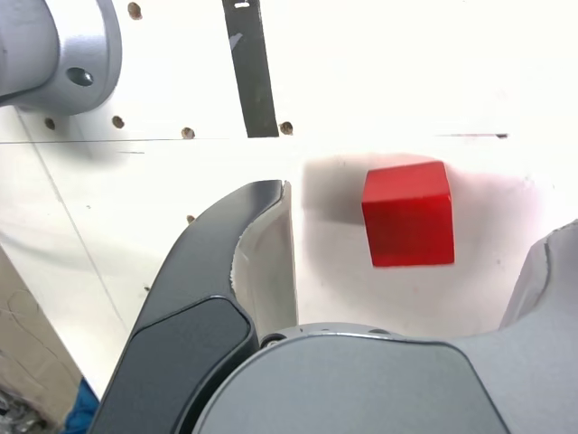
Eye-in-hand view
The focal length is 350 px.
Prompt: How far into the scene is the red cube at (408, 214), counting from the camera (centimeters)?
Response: Close to 16.7 cm.

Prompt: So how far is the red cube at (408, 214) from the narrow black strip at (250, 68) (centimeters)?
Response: About 11.3 cm apart.

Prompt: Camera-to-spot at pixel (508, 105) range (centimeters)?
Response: I'd say 16.7 cm.

